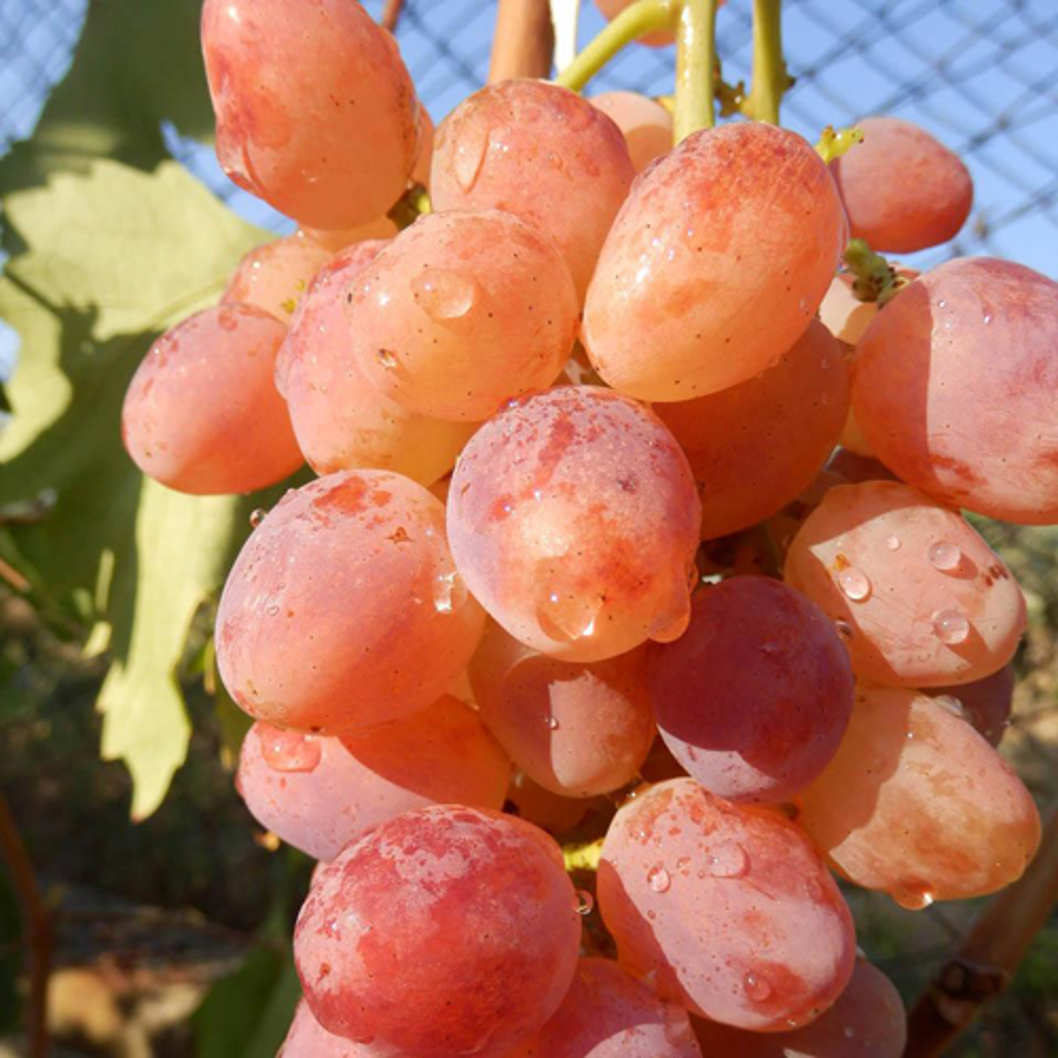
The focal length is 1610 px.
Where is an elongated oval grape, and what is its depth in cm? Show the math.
Position in the image: (714, 263)
Edges: (618, 388), (807, 142)
Size in the image = √((807 - 618)² + (388 - 142)²) = 310 px
Real size ≈ 2.8 cm
Distance from the camera = focal length · real size / size in the image = 1610 · 2.8 / 310 = 14.5 cm
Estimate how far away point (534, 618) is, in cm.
14.0
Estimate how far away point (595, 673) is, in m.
0.161
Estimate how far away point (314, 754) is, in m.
0.167
